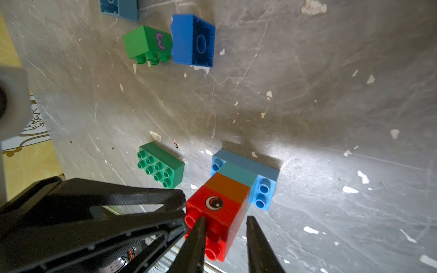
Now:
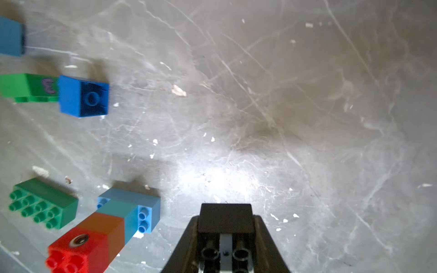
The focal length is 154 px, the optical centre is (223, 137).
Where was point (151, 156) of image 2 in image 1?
[263, 115]
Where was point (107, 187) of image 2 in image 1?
[210, 152]
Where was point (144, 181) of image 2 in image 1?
[251, 147]
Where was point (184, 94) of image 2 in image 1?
[324, 9]
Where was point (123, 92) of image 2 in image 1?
[231, 33]
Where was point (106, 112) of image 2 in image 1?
[211, 65]
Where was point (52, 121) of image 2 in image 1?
[162, 85]
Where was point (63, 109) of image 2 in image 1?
[176, 59]
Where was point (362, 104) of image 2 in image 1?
out of view
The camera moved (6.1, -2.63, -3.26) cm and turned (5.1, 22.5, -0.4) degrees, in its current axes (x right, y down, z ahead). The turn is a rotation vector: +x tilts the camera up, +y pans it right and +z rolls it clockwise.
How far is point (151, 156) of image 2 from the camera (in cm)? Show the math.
In image 1: (263, 115)
Lens distortion: small
With the camera's turn undone = (263, 115) rotated by (-5.1, -22.5, 0.4) degrees = (202, 129)
Parallax in x = 202 - 151 = 51 px
Pixels from centre = 202 - 223 = -21 px
Depth = (focal length * move right - pixels from centre * move ahead) / parallax = (154 * 6.1 - (-21) * (-3.26)) / 51 = (939.4 - 68.46) / 51 = 870.94 / 51 = 17.1 cm
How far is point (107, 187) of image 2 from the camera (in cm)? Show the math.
In image 1: (210, 152)
Lens distortion: small
With the camera's turn undone = (210, 152) rotated by (-5.1, -22.5, 0.4) degrees = (143, 169)
Parallax in x = 143 - 107 = 36 px
Pixels from centre = 143 - 223 = -80 px
Depth = (focal length * move right - pixels from centre * move ahead) / parallax = (154 * 6.1 - (-80) * (-3.26)) / 36 = (939.4 - 260.8) / 36 = 678.6 / 36 = 18.9 cm
